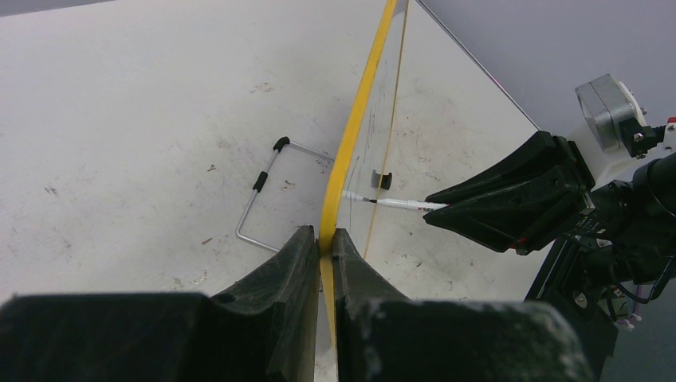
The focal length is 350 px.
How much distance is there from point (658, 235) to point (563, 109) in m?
0.580

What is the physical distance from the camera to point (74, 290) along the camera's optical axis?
0.313m

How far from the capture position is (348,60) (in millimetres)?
609

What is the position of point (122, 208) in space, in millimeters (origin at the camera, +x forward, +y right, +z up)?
(359, -224, -14)

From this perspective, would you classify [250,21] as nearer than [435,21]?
Yes

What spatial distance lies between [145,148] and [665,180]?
0.493 meters

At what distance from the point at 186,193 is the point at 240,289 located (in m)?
0.346

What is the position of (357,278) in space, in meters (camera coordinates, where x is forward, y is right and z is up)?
(0.088, 0.005, -0.021)

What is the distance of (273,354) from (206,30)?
561 mm

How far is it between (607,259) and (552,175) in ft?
1.366

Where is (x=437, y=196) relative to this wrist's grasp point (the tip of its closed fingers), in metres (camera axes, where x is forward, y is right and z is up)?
(0.182, 0.102, 0.016)

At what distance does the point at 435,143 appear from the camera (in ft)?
1.978

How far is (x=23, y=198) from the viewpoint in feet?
1.077

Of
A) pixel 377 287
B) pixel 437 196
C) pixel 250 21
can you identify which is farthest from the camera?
pixel 250 21

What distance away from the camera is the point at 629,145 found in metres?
0.232

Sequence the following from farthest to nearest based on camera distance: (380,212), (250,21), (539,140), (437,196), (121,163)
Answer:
(250,21) → (380,212) → (121,163) → (437,196) → (539,140)

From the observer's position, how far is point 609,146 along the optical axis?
23.8 cm

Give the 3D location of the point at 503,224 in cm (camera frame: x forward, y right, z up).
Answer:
(30.7, 15.0, -2.6)

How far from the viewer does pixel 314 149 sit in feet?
1.613

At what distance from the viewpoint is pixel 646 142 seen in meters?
0.226

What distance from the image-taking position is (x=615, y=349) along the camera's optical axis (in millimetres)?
550

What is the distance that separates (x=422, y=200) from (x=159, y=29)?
453 millimetres

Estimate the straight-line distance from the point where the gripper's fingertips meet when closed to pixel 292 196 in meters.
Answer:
0.299

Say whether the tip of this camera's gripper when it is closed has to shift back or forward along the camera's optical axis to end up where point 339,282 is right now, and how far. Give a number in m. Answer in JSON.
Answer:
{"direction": "back", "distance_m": 0.064}

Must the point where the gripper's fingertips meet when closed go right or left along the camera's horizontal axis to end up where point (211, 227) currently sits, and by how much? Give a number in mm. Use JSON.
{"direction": "left", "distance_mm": 135}

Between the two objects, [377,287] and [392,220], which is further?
[392,220]

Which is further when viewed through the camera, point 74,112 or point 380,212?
point 380,212
